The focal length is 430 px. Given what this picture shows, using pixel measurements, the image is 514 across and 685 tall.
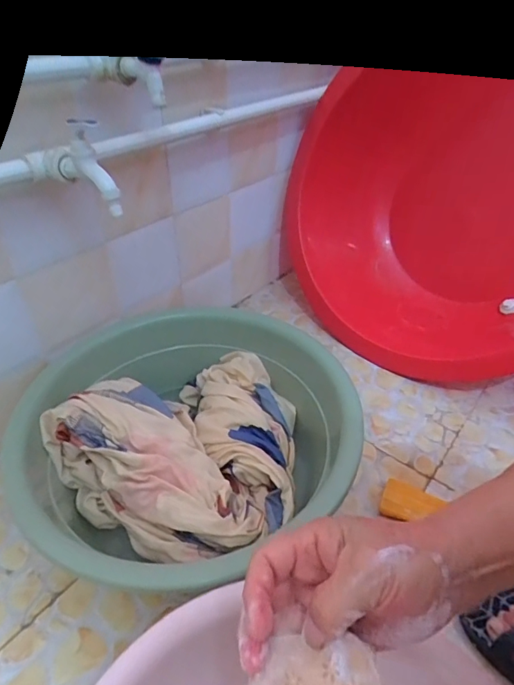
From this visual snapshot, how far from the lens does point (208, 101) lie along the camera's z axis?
618mm

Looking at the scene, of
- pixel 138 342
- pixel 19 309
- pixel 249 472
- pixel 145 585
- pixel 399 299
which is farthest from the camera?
pixel 399 299

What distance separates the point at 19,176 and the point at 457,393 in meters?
0.779

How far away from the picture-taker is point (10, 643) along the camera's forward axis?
1.651ft

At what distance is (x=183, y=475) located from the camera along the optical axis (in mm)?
534

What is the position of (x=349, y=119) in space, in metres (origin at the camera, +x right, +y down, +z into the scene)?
(0.124, -0.300, 0.583)

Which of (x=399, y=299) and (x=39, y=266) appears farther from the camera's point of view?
(x=399, y=299)

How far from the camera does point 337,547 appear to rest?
0.261 meters

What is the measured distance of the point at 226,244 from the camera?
2.862 feet

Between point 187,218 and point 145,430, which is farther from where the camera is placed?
point 187,218

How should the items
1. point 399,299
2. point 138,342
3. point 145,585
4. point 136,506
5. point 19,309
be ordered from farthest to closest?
1. point 399,299
2. point 138,342
3. point 19,309
4. point 136,506
5. point 145,585

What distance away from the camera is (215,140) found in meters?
0.673

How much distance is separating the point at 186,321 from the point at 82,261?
0.588 feet

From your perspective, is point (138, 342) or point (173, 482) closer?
point (173, 482)

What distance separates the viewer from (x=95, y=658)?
0.500 m

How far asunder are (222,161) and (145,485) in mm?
530

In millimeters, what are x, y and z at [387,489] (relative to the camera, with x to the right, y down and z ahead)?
(192, 217, 638)

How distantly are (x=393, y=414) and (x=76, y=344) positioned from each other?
0.548m

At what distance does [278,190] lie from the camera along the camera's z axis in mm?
828

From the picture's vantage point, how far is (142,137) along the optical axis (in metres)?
0.597

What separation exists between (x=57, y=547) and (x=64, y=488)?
6.30 inches

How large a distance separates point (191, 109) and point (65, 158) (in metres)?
0.235

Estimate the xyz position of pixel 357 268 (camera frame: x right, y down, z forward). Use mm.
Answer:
(230, -170, 990)
